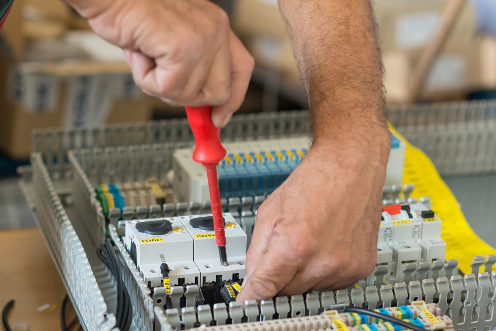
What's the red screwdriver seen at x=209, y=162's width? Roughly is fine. About 26 millimetres.
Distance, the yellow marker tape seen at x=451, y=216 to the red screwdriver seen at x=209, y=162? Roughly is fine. About 302 millimetres.
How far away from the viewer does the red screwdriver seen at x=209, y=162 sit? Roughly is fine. About 796 millimetres.
